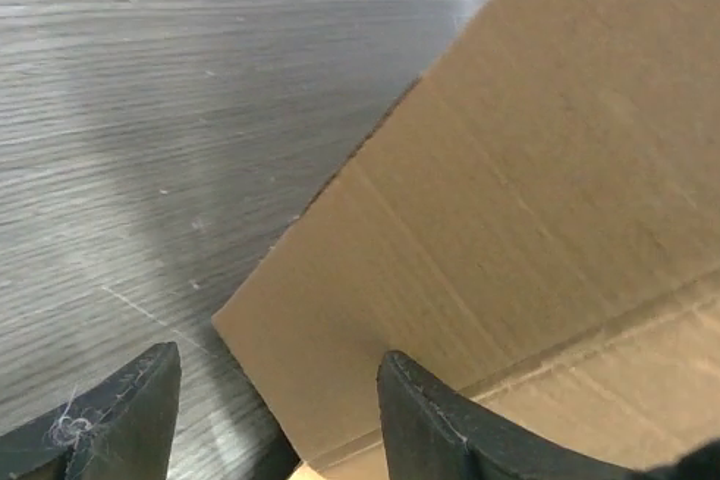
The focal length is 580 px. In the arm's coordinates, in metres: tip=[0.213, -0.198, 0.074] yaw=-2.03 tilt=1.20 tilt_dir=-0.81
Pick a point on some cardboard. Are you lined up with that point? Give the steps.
Cardboard: at (537, 232)
Where the gripper would land if it went straight down: (148, 360)
Error right in the image ≈ 0.008 m
Error up in the image ≈ 0.021 m
Image right, in the arm's axes = (cos(yaw), sin(yaw)) = (cos(-2.03), sin(-2.03)) = (-0.443, -0.896)
Image up, in the arm's axes = (-sin(yaw), cos(yaw)) = (0.896, -0.443)
Move = error right × image right + error up × image up = 0.008 × (-0.443, -0.896) + 0.021 × (0.896, -0.443) = (0.015, -0.016) m
Goal = tip + move = (0.213, -0.198) + (0.015, -0.016) = (0.228, -0.214) m
Length of the move = √(0.015² + (-0.016)²) = 0.022 m
Lined up (within 0.02 m)? 0.022 ≥ 0.02, so no
